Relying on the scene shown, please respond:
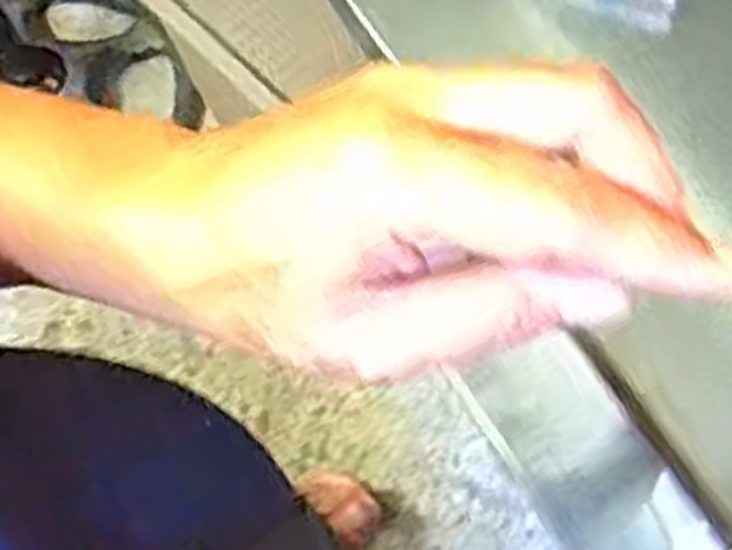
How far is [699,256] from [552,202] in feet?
0.121

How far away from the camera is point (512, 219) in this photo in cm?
23.5

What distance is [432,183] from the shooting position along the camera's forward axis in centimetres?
23.4

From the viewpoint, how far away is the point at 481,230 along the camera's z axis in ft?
0.776

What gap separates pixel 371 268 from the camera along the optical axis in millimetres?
250

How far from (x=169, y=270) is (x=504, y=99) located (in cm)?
9.0

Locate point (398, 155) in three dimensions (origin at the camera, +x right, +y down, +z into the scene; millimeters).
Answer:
(7, -26, 235)

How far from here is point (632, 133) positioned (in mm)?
251

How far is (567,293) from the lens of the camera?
10.08 inches

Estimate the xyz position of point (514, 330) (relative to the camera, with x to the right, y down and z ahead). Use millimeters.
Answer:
(35, 13, 261)

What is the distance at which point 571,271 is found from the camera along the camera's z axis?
25.4 cm

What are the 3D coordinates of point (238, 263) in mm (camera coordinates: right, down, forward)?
(-29, -3, 254)

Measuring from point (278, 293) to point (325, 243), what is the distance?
0.018 m

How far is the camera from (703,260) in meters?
0.241

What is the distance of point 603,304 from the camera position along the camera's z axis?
0.845 feet
